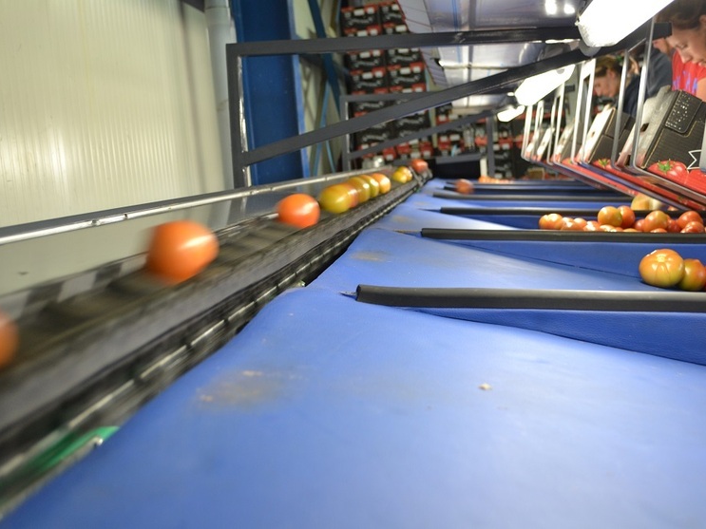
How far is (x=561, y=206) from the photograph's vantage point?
13.0 ft

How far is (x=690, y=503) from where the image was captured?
0.66 metres

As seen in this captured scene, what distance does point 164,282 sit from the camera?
36.5 inches

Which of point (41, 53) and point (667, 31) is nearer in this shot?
point (667, 31)

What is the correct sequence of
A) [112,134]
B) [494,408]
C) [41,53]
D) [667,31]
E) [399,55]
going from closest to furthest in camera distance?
[494,408], [667,31], [41,53], [112,134], [399,55]

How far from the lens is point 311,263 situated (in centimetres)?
171

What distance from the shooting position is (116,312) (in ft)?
2.43

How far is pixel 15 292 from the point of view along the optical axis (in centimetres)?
78

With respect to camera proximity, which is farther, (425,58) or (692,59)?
(692,59)

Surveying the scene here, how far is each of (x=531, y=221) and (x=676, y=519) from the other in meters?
3.03

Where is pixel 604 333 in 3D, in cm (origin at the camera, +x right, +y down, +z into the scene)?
(57, 16, 124)

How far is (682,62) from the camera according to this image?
17.4 feet

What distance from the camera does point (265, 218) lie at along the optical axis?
1.71 m

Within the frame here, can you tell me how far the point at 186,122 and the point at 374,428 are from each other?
14.9 ft

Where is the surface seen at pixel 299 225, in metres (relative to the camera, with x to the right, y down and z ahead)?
(-0.17, -0.12, 1.71)

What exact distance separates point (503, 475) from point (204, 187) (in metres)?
4.85

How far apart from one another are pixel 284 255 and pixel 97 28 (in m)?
3.14

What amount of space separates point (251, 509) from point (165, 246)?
0.54 meters

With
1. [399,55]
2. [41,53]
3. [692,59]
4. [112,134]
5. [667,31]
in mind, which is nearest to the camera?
[667,31]

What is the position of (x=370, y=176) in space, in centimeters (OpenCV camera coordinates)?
(10, -53, 328)

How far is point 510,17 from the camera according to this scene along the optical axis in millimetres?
2424

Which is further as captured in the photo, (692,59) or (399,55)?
(399,55)

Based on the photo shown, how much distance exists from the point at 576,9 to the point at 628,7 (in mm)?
630
